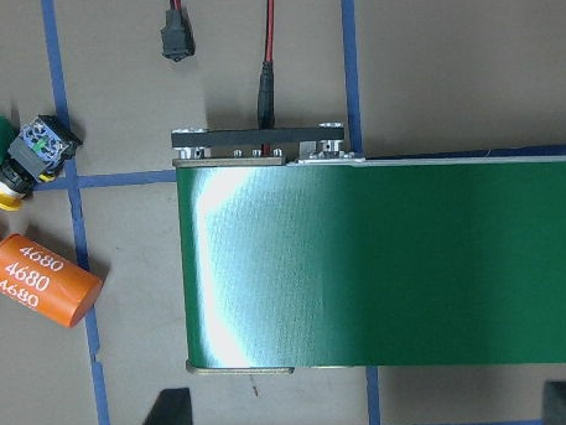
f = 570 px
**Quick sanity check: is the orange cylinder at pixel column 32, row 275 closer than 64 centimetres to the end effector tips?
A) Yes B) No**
A) Yes

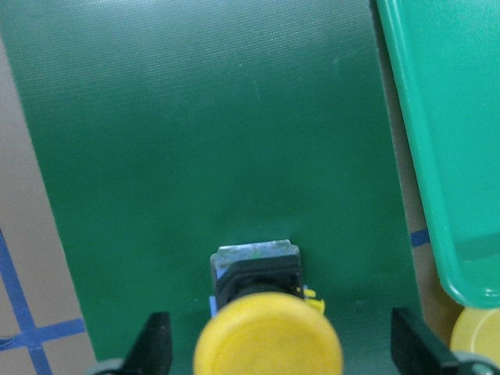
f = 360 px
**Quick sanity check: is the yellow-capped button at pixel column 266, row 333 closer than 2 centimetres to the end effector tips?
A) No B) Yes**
A) No

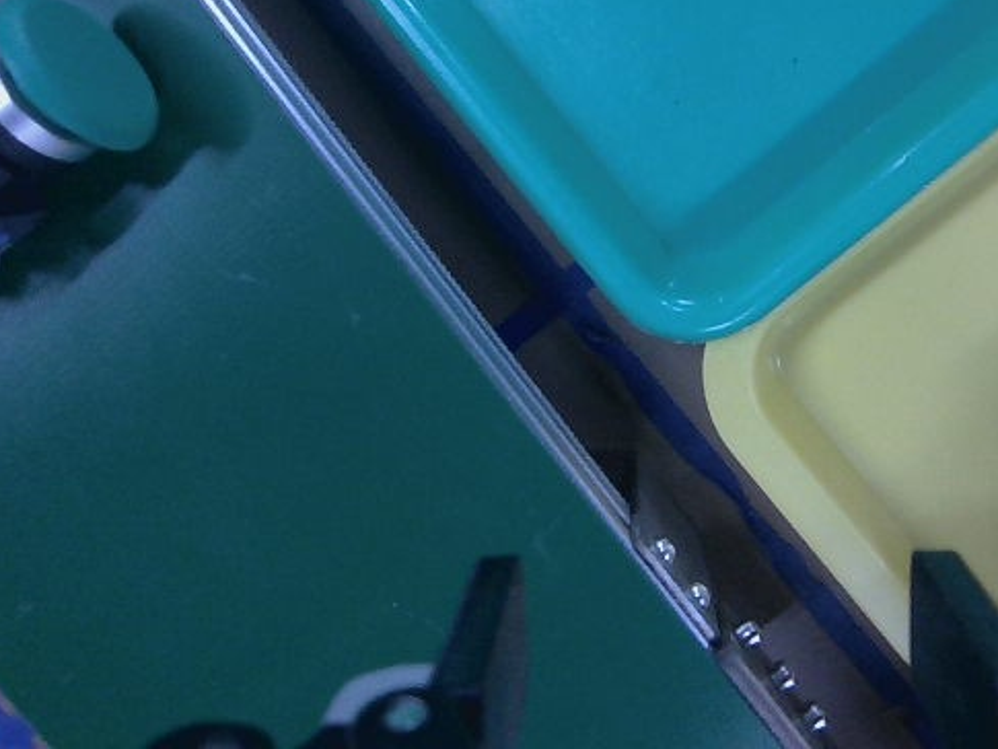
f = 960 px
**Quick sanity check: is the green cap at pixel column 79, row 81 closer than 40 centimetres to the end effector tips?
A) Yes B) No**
A) Yes

